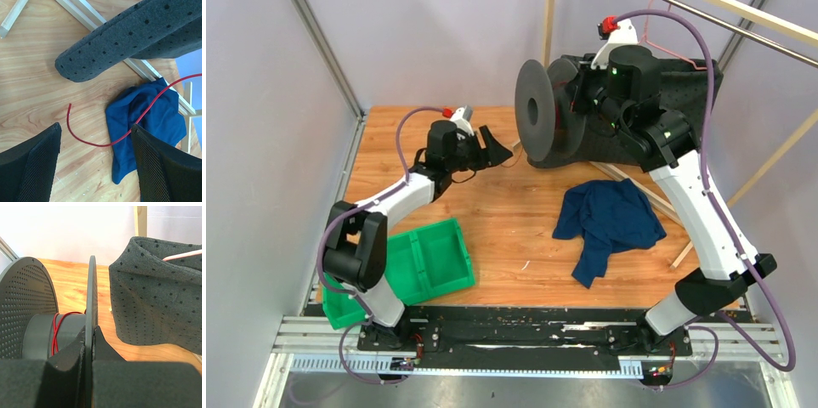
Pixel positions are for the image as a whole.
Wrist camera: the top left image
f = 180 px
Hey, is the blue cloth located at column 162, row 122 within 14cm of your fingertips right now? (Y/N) N
